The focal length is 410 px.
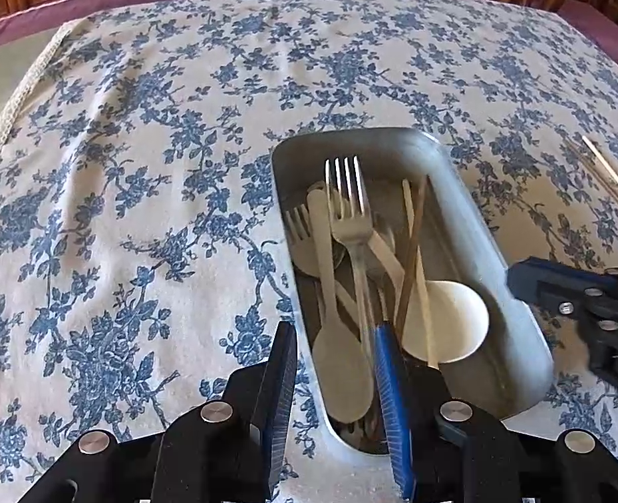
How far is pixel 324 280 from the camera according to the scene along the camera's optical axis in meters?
0.253

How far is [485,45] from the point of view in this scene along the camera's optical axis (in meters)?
0.505

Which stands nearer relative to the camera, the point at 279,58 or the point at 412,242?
the point at 412,242

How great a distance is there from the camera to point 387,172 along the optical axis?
31.5 cm

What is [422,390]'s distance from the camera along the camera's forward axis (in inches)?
3.62

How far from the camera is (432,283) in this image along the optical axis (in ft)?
0.818

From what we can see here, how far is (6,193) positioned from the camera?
31.3 cm

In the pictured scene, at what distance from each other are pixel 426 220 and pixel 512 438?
9.65 inches

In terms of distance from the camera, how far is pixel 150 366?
9.16 inches

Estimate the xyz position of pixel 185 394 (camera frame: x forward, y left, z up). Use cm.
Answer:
(22.3, 7.3, -8.4)

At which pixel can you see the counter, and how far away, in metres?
(125, 152), 0.341 metres

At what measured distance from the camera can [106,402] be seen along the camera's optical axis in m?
0.217

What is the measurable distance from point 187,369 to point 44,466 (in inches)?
4.65

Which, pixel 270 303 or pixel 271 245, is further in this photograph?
pixel 271 245

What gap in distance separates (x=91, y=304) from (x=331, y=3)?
55.4 centimetres

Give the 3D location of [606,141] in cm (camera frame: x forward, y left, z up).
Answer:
(38.9, -36.0, 13.1)

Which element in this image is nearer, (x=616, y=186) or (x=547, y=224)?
(x=547, y=224)

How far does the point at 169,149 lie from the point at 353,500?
310 mm
